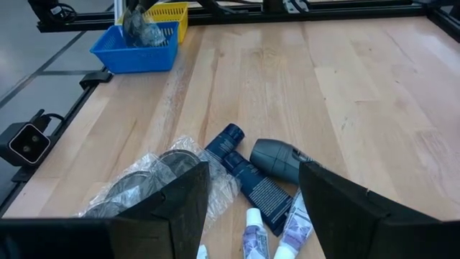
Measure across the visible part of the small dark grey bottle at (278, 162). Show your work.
Physical size ≈ 4.1 cm
Edge pixels: (272, 176), (288, 144)
Size in the image = √((288 - 272)² + (176 - 144)²) = 36 px
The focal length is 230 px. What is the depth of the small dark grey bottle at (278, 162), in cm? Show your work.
Distance from the camera = focal length · physical size / size in the image = 230 · 4.1 / 36 = 26.2 cm
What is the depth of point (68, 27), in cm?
63.0
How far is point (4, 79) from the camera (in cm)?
194.1
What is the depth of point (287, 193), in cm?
27.3
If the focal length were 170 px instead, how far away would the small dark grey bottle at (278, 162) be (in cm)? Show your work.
Distance from the camera = focal length · physical size / size in the image = 170 · 4.1 / 36 = 19.4 cm
